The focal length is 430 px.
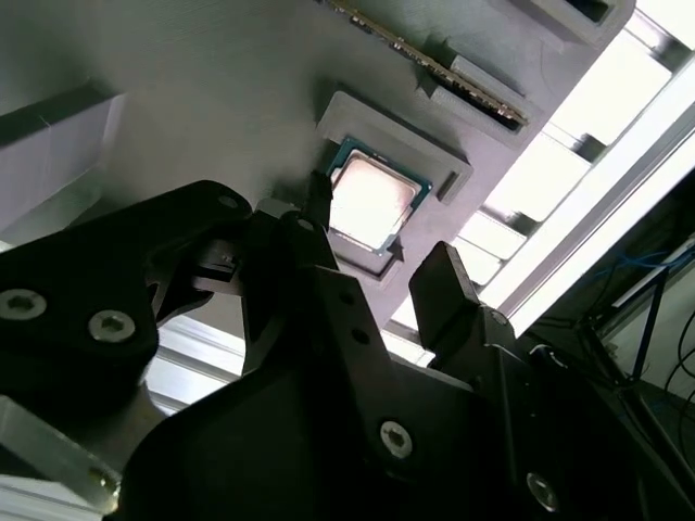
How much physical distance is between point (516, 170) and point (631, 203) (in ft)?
0.18

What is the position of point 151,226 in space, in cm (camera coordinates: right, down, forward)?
(-4.2, -0.7, 9.1)

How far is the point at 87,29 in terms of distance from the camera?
147 millimetres

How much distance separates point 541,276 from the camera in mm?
208

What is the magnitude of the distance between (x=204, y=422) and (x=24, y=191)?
0.356ft

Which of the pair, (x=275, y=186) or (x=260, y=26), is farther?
(x=275, y=186)

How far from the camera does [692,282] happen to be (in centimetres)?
108.0

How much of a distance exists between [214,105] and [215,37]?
0.02m

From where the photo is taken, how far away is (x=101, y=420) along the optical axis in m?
0.06

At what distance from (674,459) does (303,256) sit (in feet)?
3.42

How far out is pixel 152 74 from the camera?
154 millimetres

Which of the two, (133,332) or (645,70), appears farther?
(645,70)

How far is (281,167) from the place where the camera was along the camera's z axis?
17.3cm

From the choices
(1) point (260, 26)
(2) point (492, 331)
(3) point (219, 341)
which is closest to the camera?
(2) point (492, 331)

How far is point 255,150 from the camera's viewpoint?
0.554 ft

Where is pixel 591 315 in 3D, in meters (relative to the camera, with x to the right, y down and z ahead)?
(0.682, 0.162, 1.188)

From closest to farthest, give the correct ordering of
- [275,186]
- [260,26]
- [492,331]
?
[492,331], [260,26], [275,186]

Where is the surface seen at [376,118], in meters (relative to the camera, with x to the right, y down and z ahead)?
(0.010, -0.048, 0.150)

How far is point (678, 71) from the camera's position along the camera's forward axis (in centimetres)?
15.7

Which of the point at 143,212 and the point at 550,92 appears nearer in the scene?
the point at 143,212

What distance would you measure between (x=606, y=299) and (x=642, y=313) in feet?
0.42

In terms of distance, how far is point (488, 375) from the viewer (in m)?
0.10

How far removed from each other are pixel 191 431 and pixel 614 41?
17.9 cm
